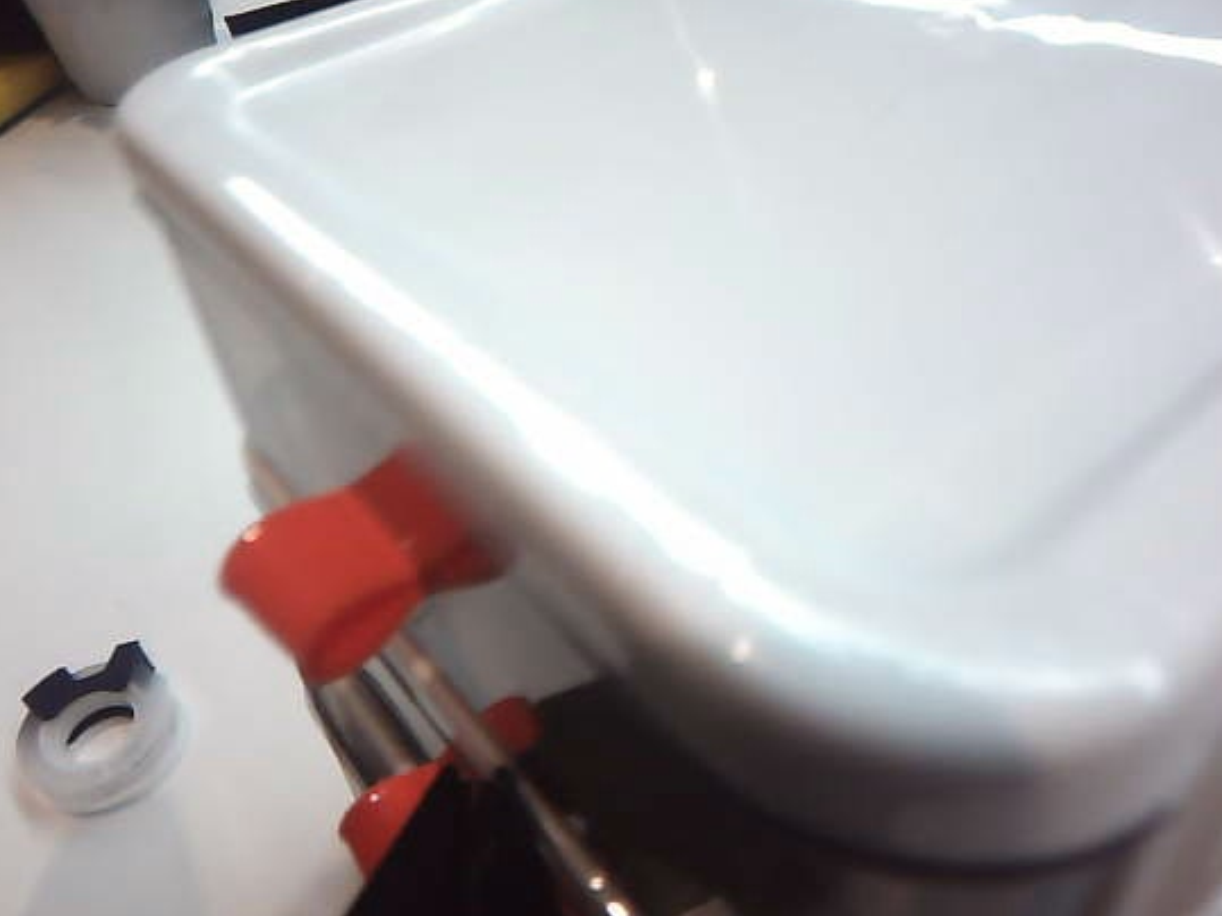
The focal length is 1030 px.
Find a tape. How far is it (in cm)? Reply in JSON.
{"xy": [100, 740], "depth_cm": 35.2}
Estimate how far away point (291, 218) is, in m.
0.100
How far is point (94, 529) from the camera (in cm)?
43.9
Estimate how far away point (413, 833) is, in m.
0.087
